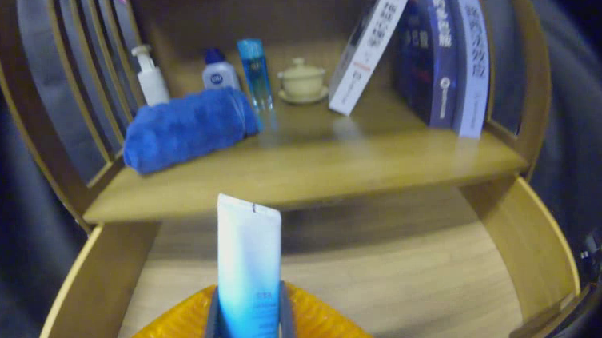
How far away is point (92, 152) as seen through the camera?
0.489 meters

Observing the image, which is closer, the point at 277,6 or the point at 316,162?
the point at 316,162

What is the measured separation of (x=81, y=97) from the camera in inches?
9.00

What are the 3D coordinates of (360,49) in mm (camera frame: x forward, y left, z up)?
(318, -88, 187)

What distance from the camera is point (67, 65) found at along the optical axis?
19.9cm

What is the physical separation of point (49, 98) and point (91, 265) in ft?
1.690

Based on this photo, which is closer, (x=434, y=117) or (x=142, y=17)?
(x=434, y=117)

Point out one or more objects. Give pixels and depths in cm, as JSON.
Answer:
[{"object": "rolled blue towel", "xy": [189, 127], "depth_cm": 28.3}, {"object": "saucer", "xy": [309, 100], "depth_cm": 42.6}, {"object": "white pump bottle", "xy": [149, 77], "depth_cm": 37.2}, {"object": "pulled-out wooden drawer", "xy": [406, 284], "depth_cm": 24.9}, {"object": "small blue-capped bottle", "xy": [219, 73], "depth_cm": 42.0}, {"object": "wooden countertop", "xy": [340, 164], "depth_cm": 27.2}]

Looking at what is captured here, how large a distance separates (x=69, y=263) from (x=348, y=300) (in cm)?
70.7

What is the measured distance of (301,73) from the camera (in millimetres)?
403

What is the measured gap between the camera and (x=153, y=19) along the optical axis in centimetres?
37.8

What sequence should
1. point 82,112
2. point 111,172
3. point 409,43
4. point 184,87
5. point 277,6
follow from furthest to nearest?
point 184,87, point 277,6, point 409,43, point 111,172, point 82,112

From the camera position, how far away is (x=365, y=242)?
31.4cm

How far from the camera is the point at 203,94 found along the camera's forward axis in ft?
1.116

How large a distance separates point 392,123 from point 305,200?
0.682 ft

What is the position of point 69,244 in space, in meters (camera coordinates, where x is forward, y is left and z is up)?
(0.456, 0.596, -0.219)

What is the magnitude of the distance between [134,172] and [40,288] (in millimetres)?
566

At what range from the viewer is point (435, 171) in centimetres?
24.8
